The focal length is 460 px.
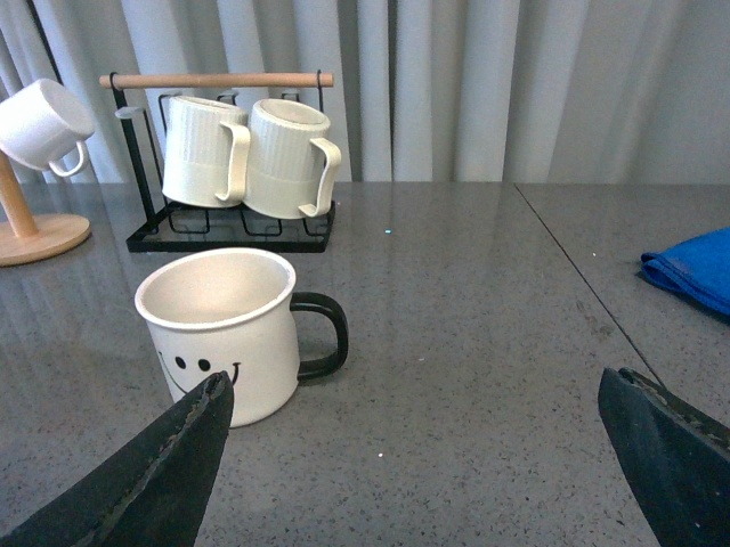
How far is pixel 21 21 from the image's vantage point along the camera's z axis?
62.1cm

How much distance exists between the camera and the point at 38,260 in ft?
1.65

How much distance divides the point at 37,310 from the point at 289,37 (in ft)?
1.59

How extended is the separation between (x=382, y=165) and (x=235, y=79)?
29.7 cm

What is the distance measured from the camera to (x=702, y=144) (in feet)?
2.30

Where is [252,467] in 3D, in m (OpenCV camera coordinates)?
(-0.067, 0.112, 0.268)

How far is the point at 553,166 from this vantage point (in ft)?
2.40

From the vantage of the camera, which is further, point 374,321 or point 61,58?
point 61,58

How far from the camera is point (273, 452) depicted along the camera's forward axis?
0.28 metres

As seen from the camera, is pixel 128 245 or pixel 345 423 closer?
pixel 345 423

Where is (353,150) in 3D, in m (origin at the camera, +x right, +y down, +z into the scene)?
(-0.020, -0.205, 0.727)

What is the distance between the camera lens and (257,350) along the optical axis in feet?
0.87

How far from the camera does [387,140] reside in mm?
703

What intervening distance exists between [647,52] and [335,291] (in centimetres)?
58.1

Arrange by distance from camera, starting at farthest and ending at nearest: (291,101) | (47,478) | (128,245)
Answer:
(128,245), (291,101), (47,478)

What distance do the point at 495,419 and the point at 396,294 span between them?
0.546 ft

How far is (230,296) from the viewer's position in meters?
0.33

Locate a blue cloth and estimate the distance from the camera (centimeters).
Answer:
[696, 268], 42.1 centimeters
